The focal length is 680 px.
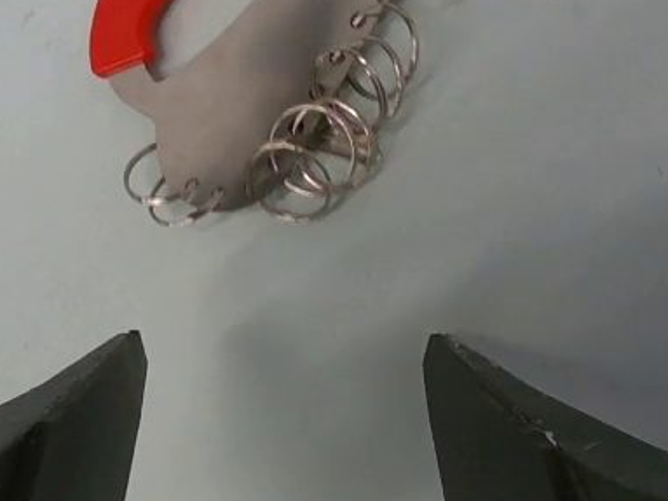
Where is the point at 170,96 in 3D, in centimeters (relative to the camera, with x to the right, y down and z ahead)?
(-4.7, -4.3, 19.2)

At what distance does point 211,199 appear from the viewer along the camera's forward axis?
0.596 feet

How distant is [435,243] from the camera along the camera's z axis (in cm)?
16.3

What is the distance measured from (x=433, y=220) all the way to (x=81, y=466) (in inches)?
3.79

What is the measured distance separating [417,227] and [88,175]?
0.334 ft

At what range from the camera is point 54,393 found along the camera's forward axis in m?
0.10

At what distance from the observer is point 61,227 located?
20.2 centimetres

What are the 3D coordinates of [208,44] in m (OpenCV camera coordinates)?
(-0.035, -0.058, 0.192)

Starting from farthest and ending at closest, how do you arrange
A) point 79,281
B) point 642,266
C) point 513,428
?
1. point 79,281
2. point 642,266
3. point 513,428

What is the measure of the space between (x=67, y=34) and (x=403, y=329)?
14.0 centimetres

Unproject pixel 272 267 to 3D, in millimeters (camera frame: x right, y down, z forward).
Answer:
(-16, 5, 176)

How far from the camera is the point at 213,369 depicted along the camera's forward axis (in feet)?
0.59

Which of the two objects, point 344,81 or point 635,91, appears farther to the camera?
point 344,81

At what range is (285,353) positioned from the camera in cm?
17.2

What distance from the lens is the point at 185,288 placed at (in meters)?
0.18

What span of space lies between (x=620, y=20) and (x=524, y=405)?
96mm

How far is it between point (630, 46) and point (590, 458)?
0.342ft

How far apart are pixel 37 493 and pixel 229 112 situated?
0.400 feet

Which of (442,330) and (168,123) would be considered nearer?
(442,330)

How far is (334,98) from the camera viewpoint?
17.2cm

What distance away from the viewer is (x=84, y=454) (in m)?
0.10

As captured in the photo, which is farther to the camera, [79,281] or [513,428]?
[79,281]

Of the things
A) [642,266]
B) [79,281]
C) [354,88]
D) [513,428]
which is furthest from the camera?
[79,281]
